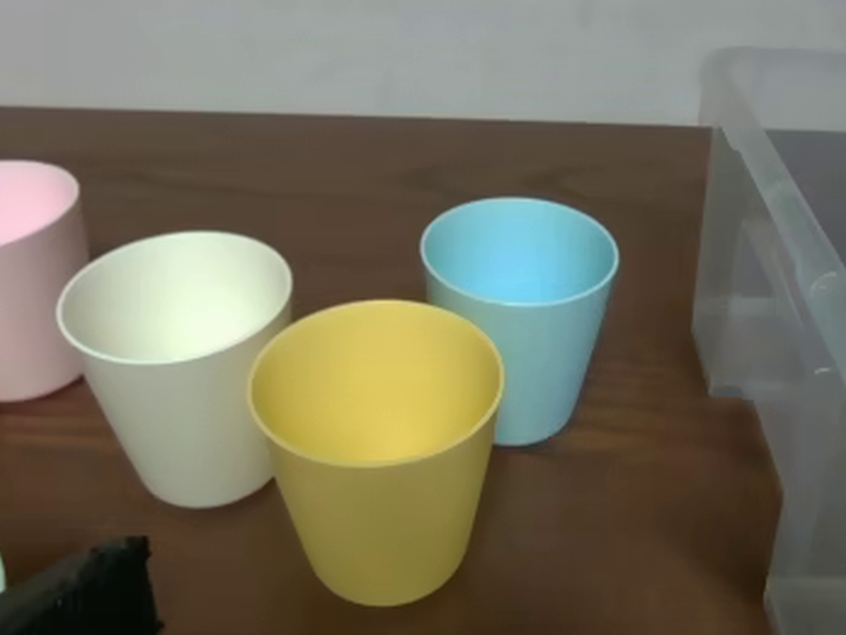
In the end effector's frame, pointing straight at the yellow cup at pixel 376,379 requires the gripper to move down.
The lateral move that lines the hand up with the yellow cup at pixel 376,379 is 48 millimeters left.
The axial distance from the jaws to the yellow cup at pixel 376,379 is 166 millimeters.
